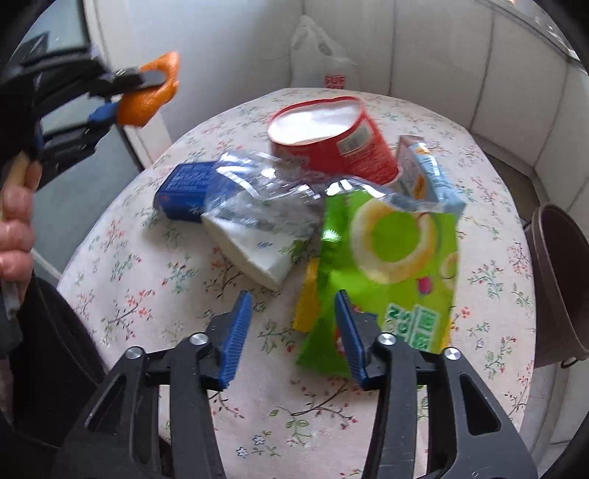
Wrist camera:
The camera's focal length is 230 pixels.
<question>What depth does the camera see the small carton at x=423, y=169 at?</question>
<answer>roughly 19 cm</answer>
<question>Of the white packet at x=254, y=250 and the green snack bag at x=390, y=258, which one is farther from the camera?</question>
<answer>the white packet</answer>
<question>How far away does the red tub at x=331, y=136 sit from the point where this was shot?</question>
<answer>roughly 16 cm</answer>
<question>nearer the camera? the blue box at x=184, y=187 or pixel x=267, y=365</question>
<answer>pixel x=267, y=365</answer>
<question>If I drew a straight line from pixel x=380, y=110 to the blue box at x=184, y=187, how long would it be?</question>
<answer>roughly 40 cm</answer>
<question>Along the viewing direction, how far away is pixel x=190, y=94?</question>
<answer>roughly 47 cm</answer>
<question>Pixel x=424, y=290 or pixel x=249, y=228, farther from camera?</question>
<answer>pixel x=249, y=228</answer>
